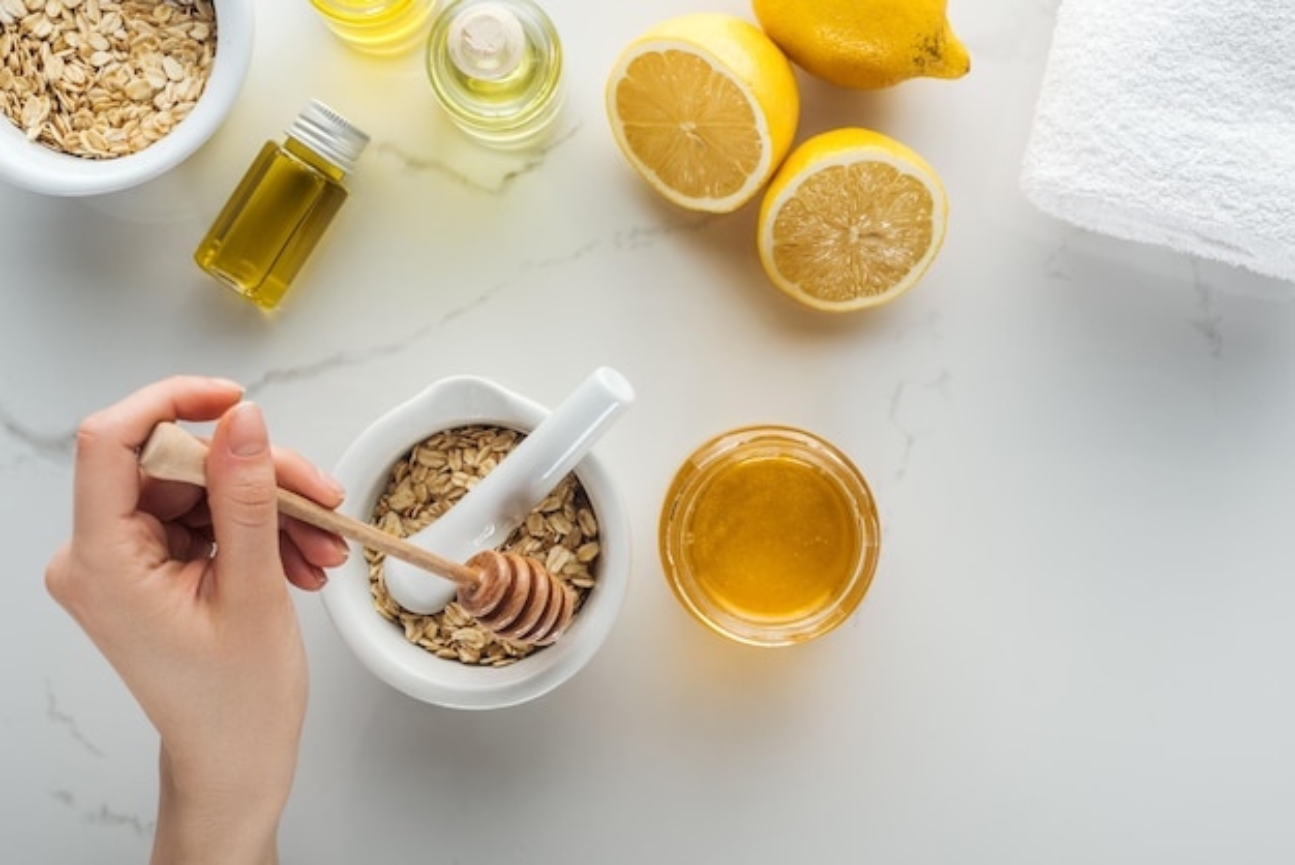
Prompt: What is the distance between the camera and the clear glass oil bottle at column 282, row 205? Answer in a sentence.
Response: Its depth is about 25.2 in.

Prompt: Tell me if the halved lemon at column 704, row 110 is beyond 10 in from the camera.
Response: Yep.

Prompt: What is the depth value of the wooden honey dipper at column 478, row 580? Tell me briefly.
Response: About 22.6 in from the camera.

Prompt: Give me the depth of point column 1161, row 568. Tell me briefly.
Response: 26.1 in or so.

